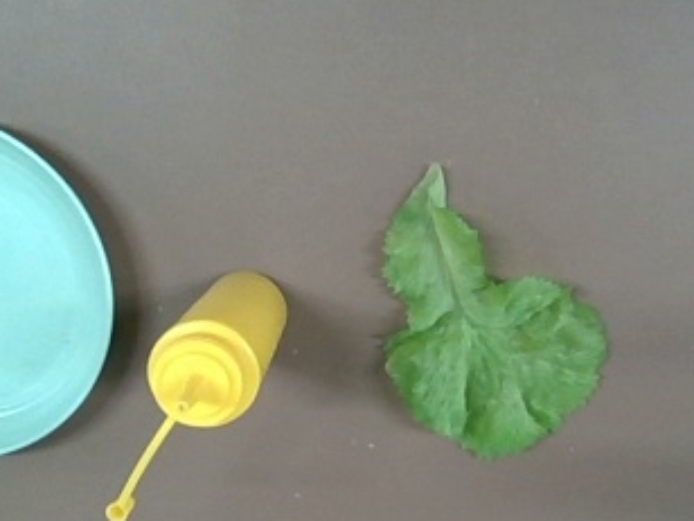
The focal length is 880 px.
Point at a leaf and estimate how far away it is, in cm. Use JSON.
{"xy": [496, 359], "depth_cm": 50.3}
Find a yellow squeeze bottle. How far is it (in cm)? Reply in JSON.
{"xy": [210, 359], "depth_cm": 36.0}
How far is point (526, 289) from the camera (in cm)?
47.1
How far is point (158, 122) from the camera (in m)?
0.479
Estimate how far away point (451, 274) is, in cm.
48.8
